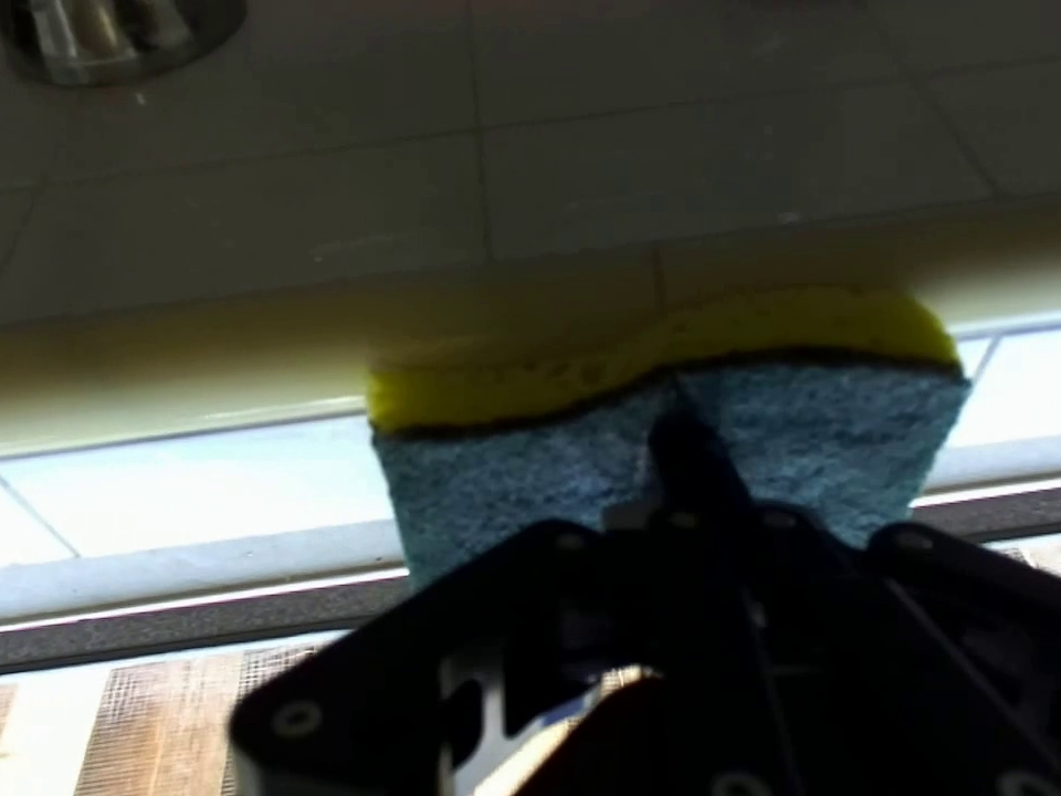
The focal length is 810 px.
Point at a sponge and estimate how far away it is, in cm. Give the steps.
Position in the image: (818, 372)
Edges: (379, 457), (960, 404)
Size in the image = √((960 − 379)² + (457 − 404)²) = 583 px
Physical size ≈ 11.5 cm
Distance = focal length × physical size / size in the image = 810 × 11.5 / 583 = 16.0 cm
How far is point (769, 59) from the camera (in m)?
0.21
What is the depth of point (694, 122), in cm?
19.6
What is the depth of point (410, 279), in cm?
16.8
